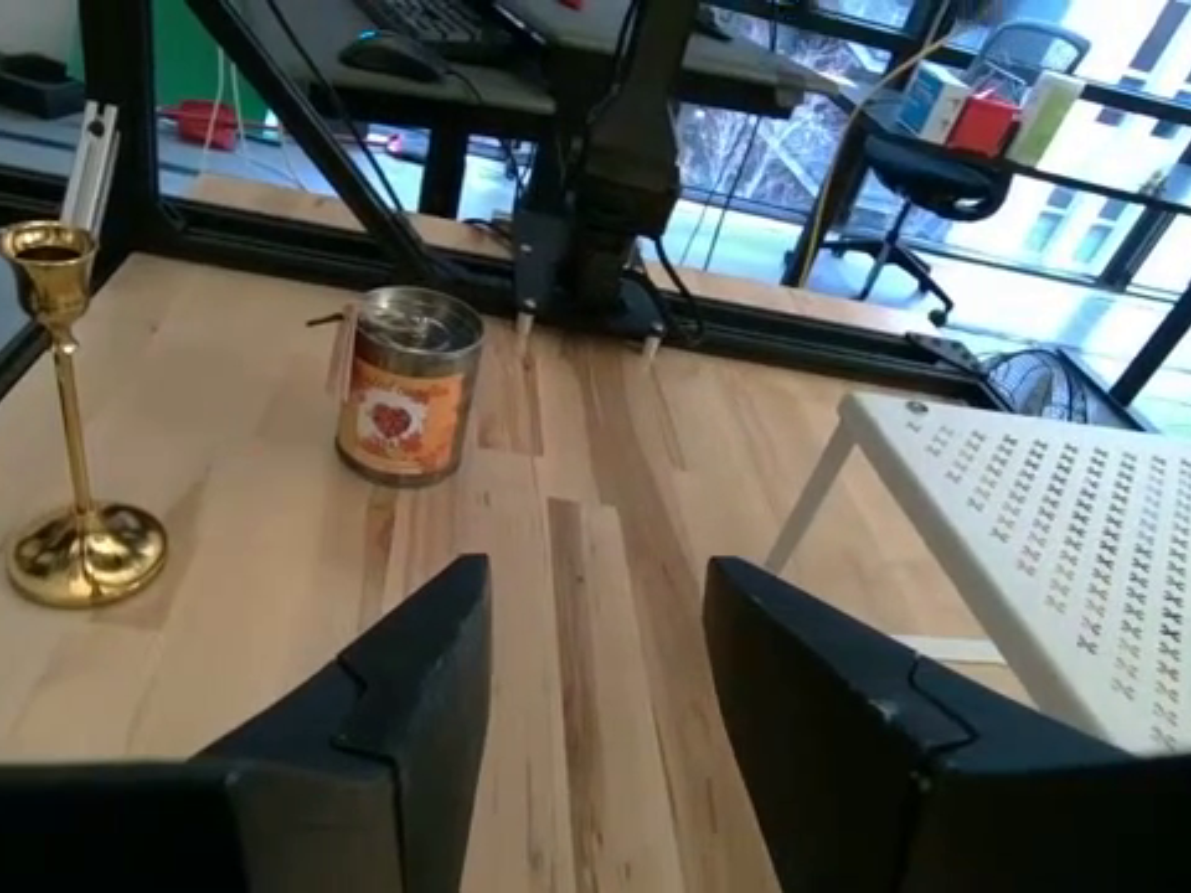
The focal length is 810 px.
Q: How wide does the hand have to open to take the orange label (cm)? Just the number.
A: 6.5
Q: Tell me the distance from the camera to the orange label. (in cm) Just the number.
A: 43.6
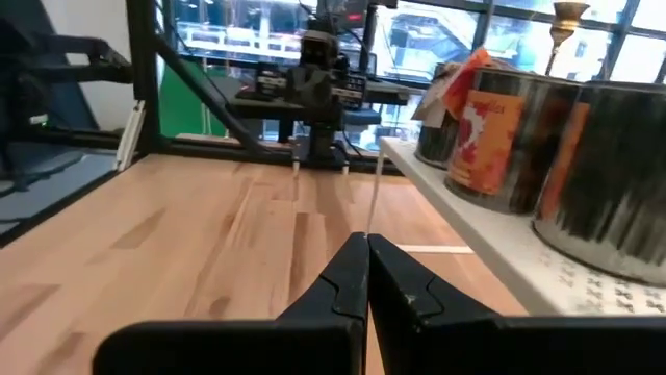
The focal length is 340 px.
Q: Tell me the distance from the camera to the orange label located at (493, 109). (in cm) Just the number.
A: 22.1
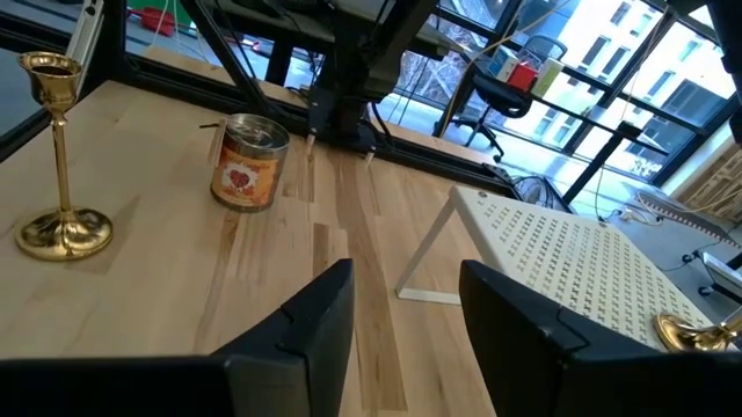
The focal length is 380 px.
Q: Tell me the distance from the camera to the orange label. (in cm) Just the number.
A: 41.3
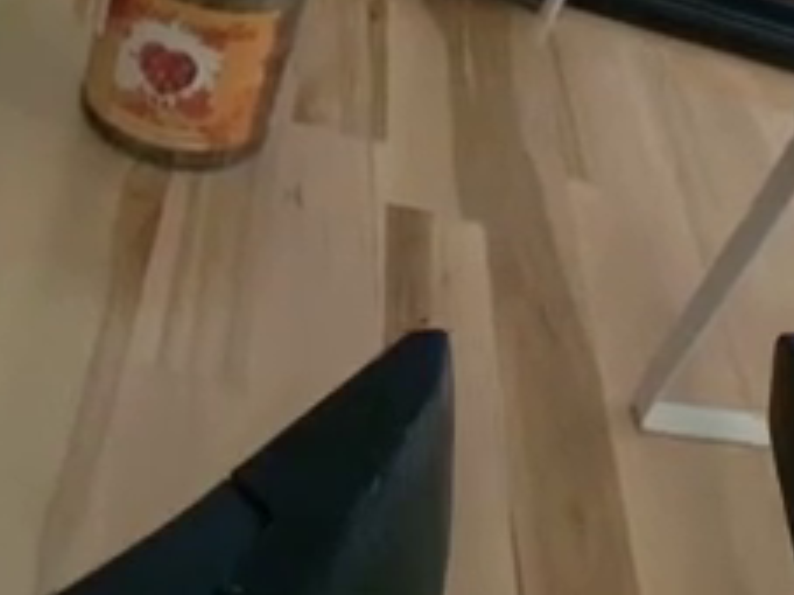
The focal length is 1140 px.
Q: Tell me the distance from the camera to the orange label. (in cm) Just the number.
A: 41.8
